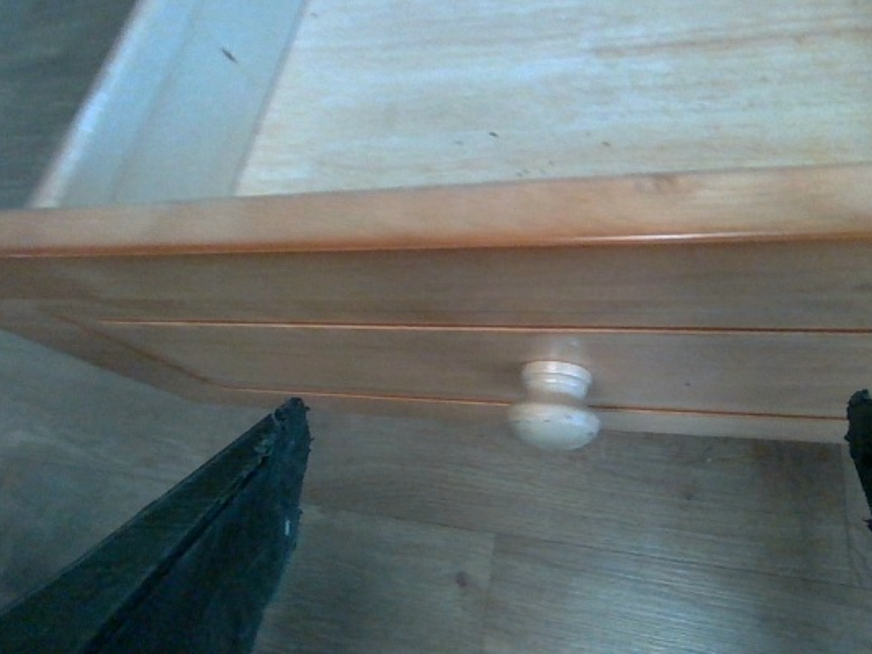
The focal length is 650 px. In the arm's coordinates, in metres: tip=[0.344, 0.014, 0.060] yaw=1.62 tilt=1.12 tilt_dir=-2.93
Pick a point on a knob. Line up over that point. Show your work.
Knob: pixel (555, 406)
Spot straight below the gripper: (709, 619)
Gap right in the picture ~ -0.017 m
Gap up in the picture ~ 0.024 m
Picture right, in the arm's axes = (cos(yaw), sin(yaw)) = (cos(1.62), sin(1.62)) = (-0.049, 0.999)
Picture up, in the arm's axes = (-sin(yaw), cos(yaw)) = (-0.999, -0.049)
Move = gap right * picture right + gap up * picture up = -0.017 * (-0.049, 0.999) + 0.024 * (-0.999, -0.049) = (-0.023, -0.018) m
Goal = tip + move = (0.344, 0.014) + (-0.023, -0.018) = (0.321, -0.004) m
Distance to move = sqrt((-0.023)**2 + (-0.018)**2) = 0.029 m
Lined up already (within 0.02 m)? 0.029 >= 0.02, so no
